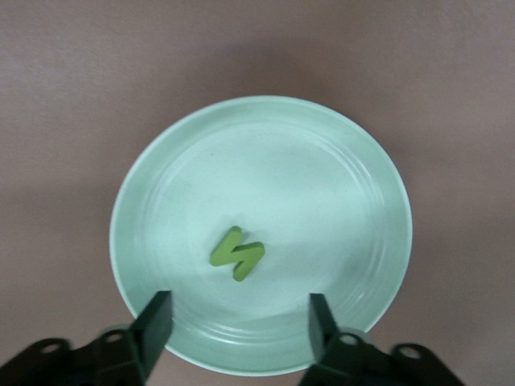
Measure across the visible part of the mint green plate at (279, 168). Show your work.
Physical size ~ 19.3 cm
Edge pixels: (130, 311), (388, 156)
Size in the image = sqrt((388 - 130)**2 + (311 - 156)**2) = 301 px
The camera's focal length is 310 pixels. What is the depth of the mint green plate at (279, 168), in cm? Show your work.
Depth = focal length * physical size / size in the image = 310 * 19.3 / 301 = 19.9 cm
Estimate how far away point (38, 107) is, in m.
0.194
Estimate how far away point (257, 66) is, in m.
0.198
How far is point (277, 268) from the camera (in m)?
0.232
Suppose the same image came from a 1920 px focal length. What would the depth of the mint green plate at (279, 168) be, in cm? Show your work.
Depth = focal length * physical size / size in the image = 1920 * 19.3 / 301 = 123.1 cm
